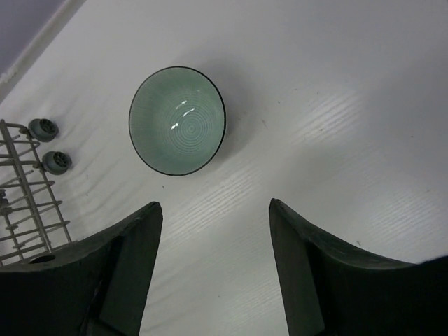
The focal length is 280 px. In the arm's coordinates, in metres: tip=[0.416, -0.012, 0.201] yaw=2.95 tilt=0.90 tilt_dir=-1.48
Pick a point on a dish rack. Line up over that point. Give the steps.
Dish rack: at (29, 202)
Going straight down, the gripper lands at: (272, 182)
Error right in the image ≈ -0.341 m
Error up in the image ≈ -0.032 m
Image right, in the arm's axes = (cos(yaw), sin(yaw)) = (cos(2.95), sin(2.95)) = (-0.982, 0.190)
Image up, in the arm's axes = (-sin(yaw), cos(yaw)) = (-0.190, -0.982)
Move = error right × image right + error up × image up = -0.341 × (-0.982, 0.190) + (-0.032) × (-0.190, -0.982) = (0.341, -0.033) m
Goal = tip + move = (0.416, -0.012) + (0.341, -0.033) = (0.757, -0.045) m
Distance to move = √(0.341² + (-0.033)²) = 0.343 m
Lined up already (within 0.02 m)? 0.343 ≥ 0.02, so no
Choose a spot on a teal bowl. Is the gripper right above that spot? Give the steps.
Teal bowl: at (178, 110)
Going straight down, the gripper lands at: (272, 182)
Error right in the image ≈ -0.104 m
Error up in the image ≈ 0.086 m
Image right, in the arm's axes = (cos(yaw), sin(yaw)) = (cos(2.95), sin(2.95)) = (-0.982, 0.190)
Image up, in the arm's axes = (-sin(yaw), cos(yaw)) = (-0.190, -0.982)
Move = error right × image right + error up × image up = -0.104 × (-0.982, 0.190) + 0.086 × (-0.190, -0.982) = (0.086, -0.104) m
Goal = tip + move = (0.416, -0.012) + (0.086, -0.104) = (0.502, -0.116) m
Distance to move = √(0.086² + (-0.104)²) = 0.135 m
Lined up (within 0.02 m)? 0.135 ≥ 0.02, so no
